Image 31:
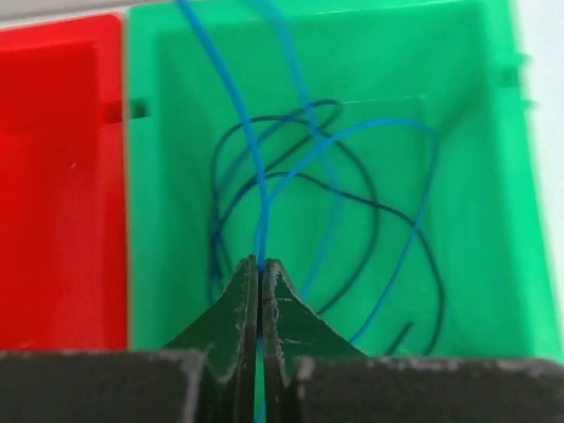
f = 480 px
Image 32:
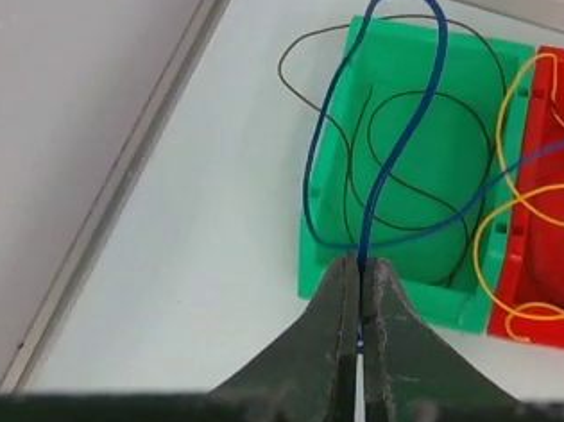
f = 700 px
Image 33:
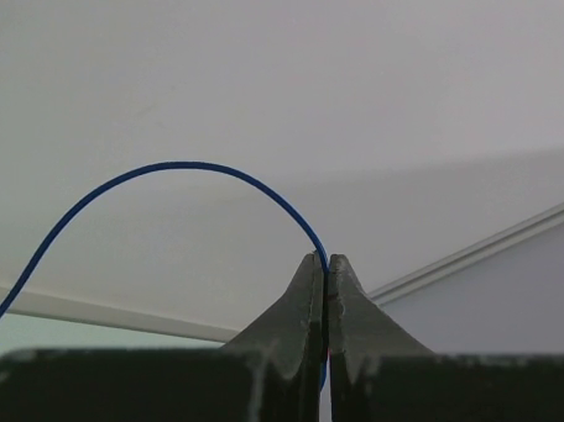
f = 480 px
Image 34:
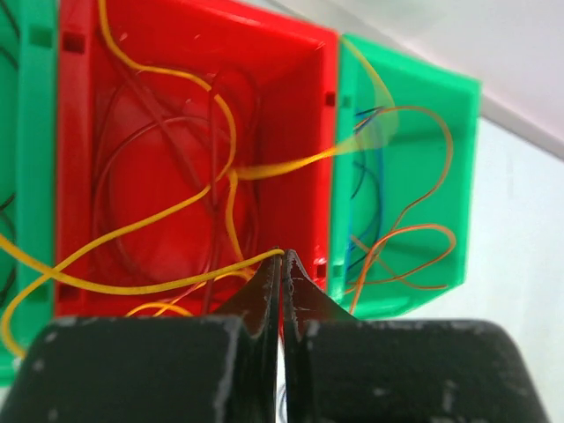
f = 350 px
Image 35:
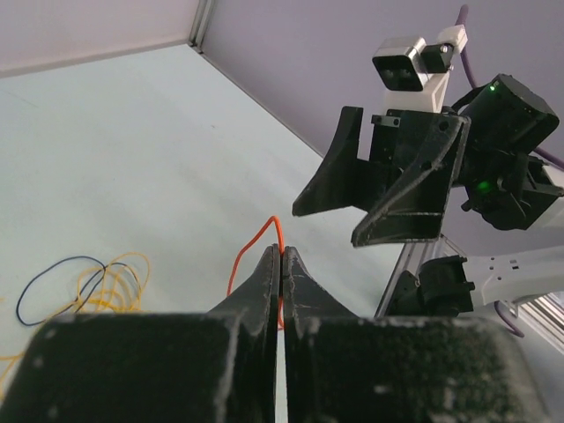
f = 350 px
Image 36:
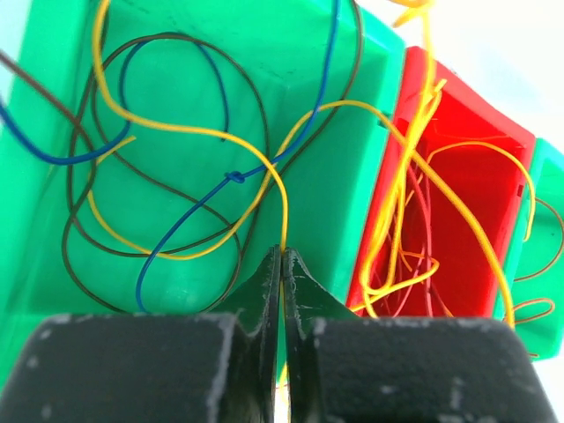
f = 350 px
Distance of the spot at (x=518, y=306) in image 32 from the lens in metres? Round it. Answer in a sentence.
The distance between the camera and the spot at (x=518, y=306) in image 32 comes out to 0.40 m.
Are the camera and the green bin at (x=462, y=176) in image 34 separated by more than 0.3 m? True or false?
False
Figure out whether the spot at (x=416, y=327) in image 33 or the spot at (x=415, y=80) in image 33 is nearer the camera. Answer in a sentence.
Comparing how far the spot at (x=415, y=80) in image 33 and the spot at (x=416, y=327) in image 33 are from the camera, the nearer is the spot at (x=415, y=80) in image 33.
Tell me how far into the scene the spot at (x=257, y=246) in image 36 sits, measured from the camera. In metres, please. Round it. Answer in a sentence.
In camera coordinates, the spot at (x=257, y=246) in image 36 has a depth of 0.19 m.
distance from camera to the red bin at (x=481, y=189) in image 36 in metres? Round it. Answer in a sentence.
The red bin at (x=481, y=189) in image 36 is at a depth of 0.22 m.
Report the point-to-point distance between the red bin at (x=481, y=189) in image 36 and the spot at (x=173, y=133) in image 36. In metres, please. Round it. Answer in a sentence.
The straight-line distance between the red bin at (x=481, y=189) in image 36 and the spot at (x=173, y=133) in image 36 is 0.19 m.
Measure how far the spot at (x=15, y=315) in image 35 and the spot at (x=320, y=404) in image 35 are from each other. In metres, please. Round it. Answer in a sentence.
The distance from the spot at (x=15, y=315) in image 35 to the spot at (x=320, y=404) in image 35 is 0.45 m.
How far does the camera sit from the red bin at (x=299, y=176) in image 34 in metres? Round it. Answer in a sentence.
The depth at the red bin at (x=299, y=176) in image 34 is 0.19 m.
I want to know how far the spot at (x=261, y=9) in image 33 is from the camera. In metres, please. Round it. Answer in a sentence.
Looking through the camera, the spot at (x=261, y=9) in image 33 is about 0.30 m away.
